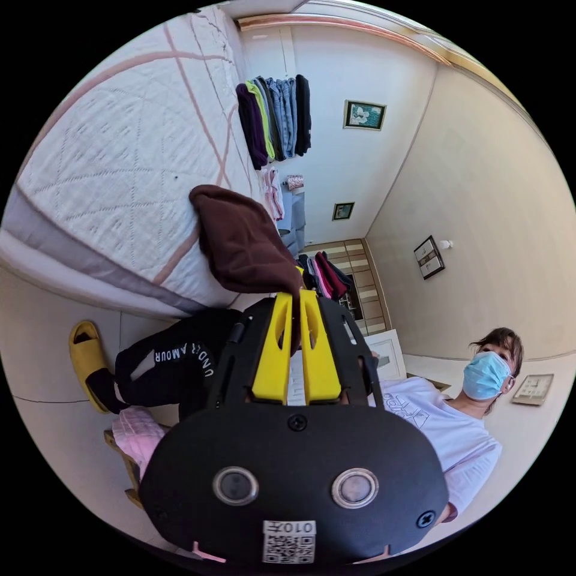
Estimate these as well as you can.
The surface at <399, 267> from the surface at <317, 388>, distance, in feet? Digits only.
14.8
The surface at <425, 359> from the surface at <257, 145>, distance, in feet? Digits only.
14.8
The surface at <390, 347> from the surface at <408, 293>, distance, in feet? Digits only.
5.3
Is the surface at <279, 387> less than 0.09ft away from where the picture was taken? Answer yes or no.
no
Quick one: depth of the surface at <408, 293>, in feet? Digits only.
11.2
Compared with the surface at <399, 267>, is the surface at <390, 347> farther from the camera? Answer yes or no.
no
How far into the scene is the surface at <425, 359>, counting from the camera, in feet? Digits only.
9.5
